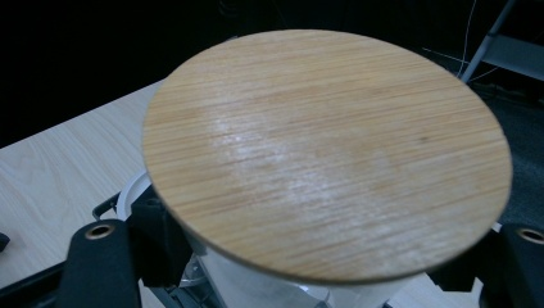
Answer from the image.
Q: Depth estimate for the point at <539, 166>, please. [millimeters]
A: approx. 1338 mm
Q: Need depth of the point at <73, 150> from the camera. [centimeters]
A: approx. 40.8 cm
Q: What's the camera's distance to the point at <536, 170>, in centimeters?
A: approx. 131.9 cm
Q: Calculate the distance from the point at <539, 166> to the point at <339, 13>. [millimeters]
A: approx. 1269 mm
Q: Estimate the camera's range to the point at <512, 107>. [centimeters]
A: approx. 168.3 cm
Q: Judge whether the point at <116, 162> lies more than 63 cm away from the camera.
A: no
